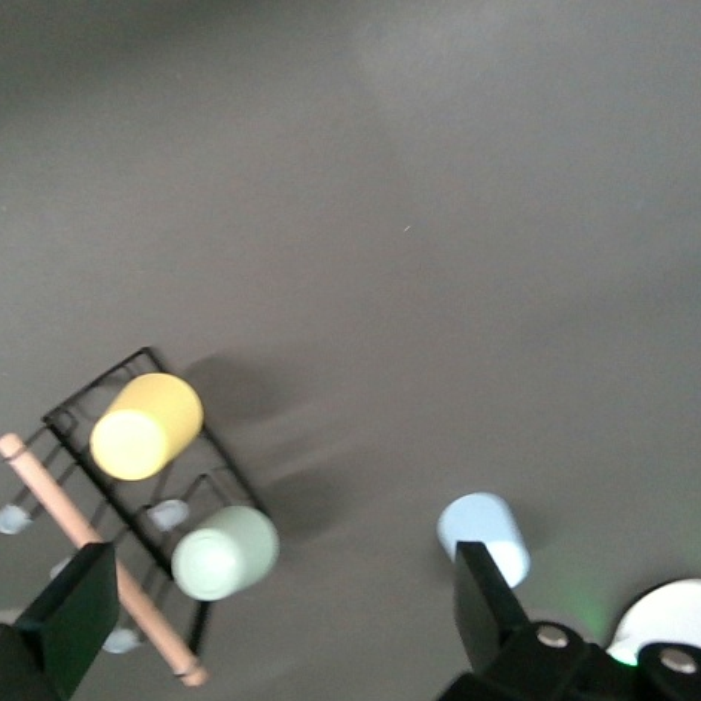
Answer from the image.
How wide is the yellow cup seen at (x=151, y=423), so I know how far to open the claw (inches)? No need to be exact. 3in
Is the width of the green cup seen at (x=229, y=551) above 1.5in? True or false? true
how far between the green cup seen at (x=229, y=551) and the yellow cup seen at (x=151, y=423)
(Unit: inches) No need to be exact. 5in
